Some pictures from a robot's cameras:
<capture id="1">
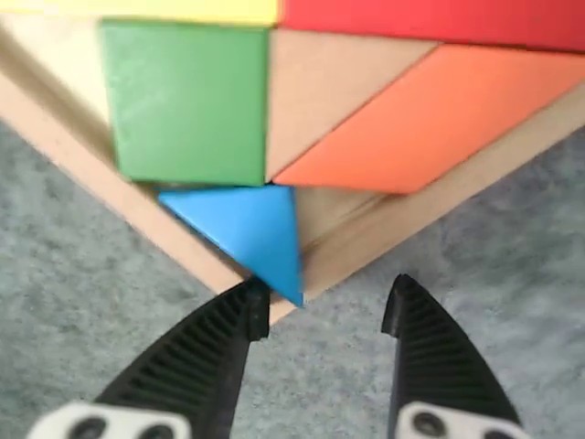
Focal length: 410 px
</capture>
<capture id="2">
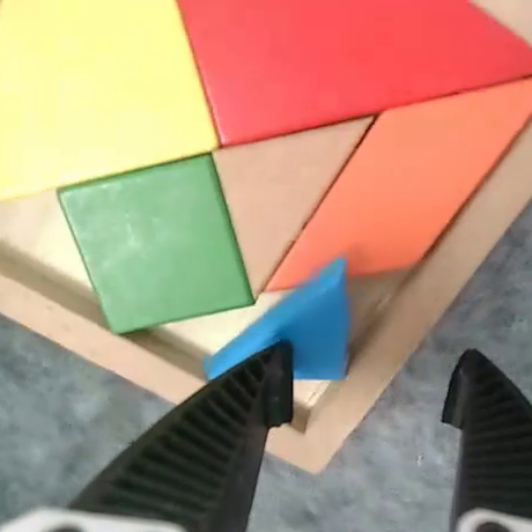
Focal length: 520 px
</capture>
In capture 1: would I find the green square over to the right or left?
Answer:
left
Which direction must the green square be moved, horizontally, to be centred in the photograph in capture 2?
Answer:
right
